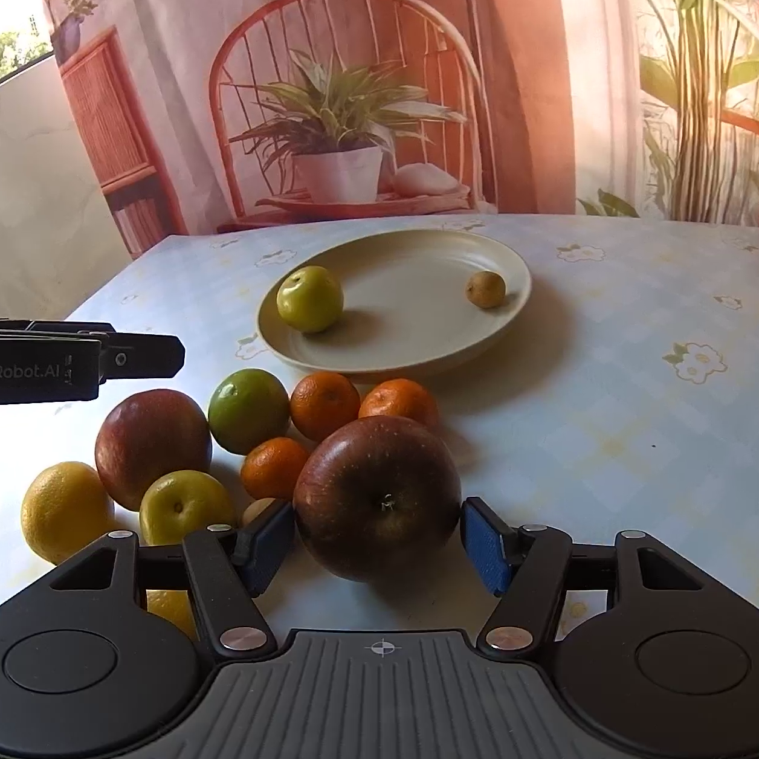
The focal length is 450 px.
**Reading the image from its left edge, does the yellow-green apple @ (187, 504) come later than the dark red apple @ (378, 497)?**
no

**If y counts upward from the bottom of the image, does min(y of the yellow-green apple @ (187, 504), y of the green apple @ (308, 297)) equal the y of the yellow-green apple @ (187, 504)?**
yes

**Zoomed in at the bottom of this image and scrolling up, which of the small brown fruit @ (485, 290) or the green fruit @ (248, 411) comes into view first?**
the green fruit

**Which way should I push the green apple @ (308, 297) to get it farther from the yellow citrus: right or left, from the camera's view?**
right

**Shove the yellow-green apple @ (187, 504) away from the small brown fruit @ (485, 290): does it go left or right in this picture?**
left

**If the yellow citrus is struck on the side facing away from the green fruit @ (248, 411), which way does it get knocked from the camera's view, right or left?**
right

